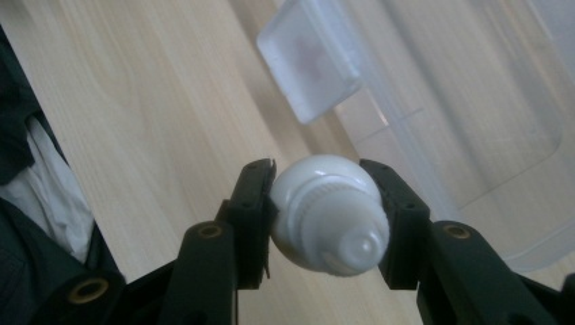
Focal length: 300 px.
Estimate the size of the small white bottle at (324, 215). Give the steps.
True span: about 2.8 cm
Edge pixels: (278, 217), (385, 213)
Apparent span = sqrt((385 - 278)^2 + (217 - 213)^2) = 107 px
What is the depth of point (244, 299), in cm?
23.7
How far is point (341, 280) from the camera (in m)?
0.242
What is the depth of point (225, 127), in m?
0.246
